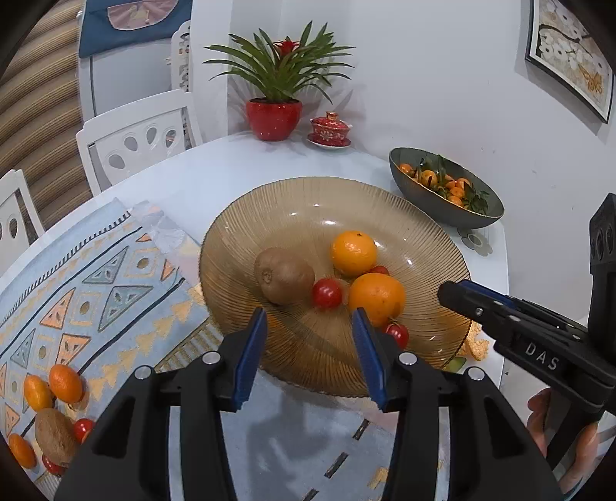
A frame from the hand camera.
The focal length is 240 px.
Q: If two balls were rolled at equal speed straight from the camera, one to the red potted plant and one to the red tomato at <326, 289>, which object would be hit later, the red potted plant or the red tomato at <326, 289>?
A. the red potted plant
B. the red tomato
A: A
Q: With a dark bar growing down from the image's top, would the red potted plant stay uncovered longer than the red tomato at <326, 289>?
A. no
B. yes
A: A
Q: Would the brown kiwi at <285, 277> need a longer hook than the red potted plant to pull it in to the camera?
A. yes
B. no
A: B
